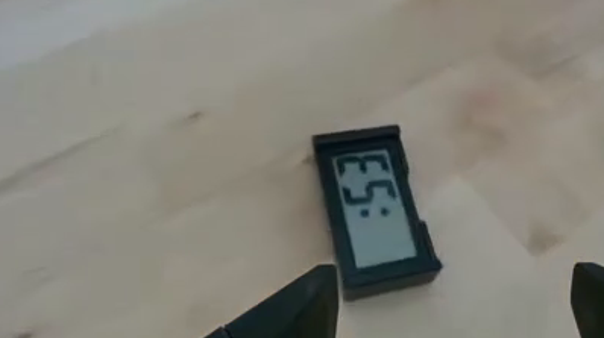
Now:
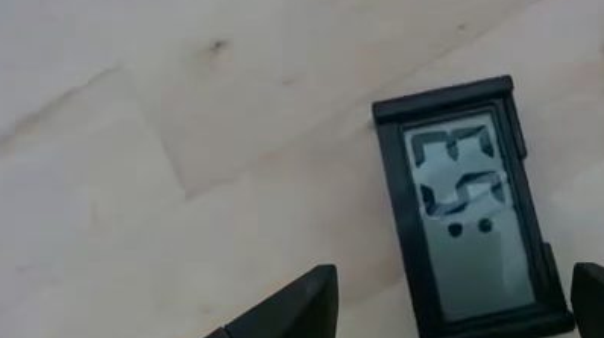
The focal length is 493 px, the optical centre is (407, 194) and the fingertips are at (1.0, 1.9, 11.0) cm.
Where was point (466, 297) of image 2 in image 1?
[372, 255]
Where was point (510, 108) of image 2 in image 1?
[398, 144]
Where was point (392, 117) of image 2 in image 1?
[325, 145]
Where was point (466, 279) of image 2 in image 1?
[372, 243]
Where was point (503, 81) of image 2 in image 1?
[393, 128]
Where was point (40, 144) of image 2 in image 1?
[51, 181]
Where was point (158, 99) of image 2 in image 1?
[150, 149]
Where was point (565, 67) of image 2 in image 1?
[429, 125]
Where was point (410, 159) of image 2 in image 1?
[336, 172]
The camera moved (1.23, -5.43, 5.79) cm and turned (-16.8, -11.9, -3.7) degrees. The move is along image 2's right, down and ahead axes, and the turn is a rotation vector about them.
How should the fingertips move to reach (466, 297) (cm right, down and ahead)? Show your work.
Same point in image 1: (372, 255)
Lens distortion: small
Without the rotation = (372, 255) rotated by (16.8, 11.9, 3.7) degrees = (477, 110)
Parallax in y = 110 - 297 = -187 px
Pixels from centre = 110 - 194 = -84 px
Depth = (focal length · move down - pixels from centre · move ahead) / parallax = (493 · (-5.43) - (-84) · 5.79) / (-187) = (-2676.99 - (-486.36)) / (-187) = -2190.63 / (-187) = 11.7 cm
Right of the camera = (x - centre x) · depth / focal length = (466 - 407) · 11.7 / 493 = 1.4 cm
Down from the camera = (y - centre y) · depth / focal length = (297 - 194) · 11.7 / 493 = 2.4 cm
Offset = (right, down, depth) - fingertips = (1.4, 2.4, 11.7) - (1.0, 1.9, 11.0) = (0.4, 0.5, 0.7) cm
Would closing now pinch that exact spot? maybe
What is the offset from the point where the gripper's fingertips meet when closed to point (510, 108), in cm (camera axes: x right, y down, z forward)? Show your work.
Same point in image 1: (398, 144)
Lens distortion: small
Without the rotation = (398, 144) rotated by (16.8, 11.9, 3.7) degrees = (514, -11)
Parallax in y = -11 - 108 = -119 px
Pixels from centre = -11 - 194 = -205 px
Depth = (focal length · move down - pixels from centre · move ahead) / parallax = (493 · (-5.43) - (-205) · 5.79) / (-119) = (-2676.99 - (-1186.95)) / (-119) = -1490.04 / (-119) = 12.5 cm
Right of the camera = (x - centre x) · depth / focal length = (510 - 407) · 12.5 / 493 = 2.6 cm
Down from the camera = (y - centre y) · depth / focal length = (108 - 194) · 12.5 / 493 = -2.2 cm
Offset = (right, down, depth) - fingertips = (2.6, -2.2, 12.5) - (1.0, 1.9, 11.0) = (1.6, -4.1, 1.5) cm
Would closing now pinch that exact spot? no
